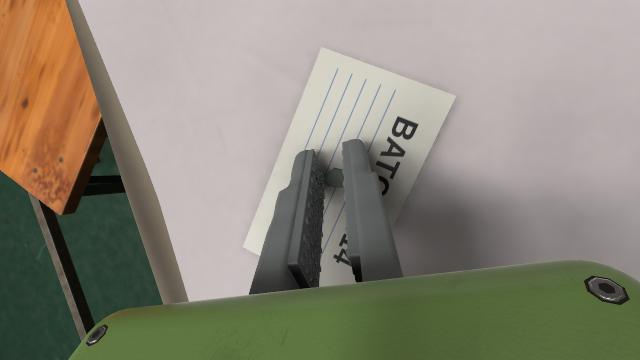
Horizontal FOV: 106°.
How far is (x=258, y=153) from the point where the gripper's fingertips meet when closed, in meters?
0.046

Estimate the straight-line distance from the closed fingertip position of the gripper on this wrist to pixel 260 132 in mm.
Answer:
45

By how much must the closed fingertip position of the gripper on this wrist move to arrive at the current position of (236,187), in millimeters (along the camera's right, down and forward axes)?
(-60, 24, 9)

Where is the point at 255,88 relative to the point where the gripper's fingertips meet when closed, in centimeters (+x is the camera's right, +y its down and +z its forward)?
(-4.7, -3.6, 0.2)

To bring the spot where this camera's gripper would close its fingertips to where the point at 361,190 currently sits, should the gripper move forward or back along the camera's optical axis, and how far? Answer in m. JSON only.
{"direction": "back", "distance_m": 0.057}

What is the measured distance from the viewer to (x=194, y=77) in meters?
0.154

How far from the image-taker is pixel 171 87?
0.157 m

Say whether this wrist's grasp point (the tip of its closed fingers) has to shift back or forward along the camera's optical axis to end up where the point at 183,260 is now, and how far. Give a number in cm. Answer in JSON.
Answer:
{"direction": "forward", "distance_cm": 2.0}

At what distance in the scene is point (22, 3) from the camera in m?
0.330

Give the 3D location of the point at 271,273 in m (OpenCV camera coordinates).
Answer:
(-0.014, 0.026, 0.069)

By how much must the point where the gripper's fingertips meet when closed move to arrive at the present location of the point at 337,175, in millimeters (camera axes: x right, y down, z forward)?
(2, 16, -9)

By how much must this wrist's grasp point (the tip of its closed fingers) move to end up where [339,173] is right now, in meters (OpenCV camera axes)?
(0.003, 0.015, -0.009)

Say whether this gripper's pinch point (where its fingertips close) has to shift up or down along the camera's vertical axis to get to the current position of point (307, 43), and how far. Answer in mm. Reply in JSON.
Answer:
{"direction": "up", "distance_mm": 59}

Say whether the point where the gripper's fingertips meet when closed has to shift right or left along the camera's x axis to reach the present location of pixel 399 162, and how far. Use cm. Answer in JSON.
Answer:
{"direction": "right", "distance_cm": 3.5}

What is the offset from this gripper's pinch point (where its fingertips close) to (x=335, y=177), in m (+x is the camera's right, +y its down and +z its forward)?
(0.001, 0.018, -0.009)

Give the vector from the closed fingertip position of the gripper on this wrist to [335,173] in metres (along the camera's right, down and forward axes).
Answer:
(0.001, 0.015, -0.009)

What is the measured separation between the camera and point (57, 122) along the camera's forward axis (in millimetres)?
333
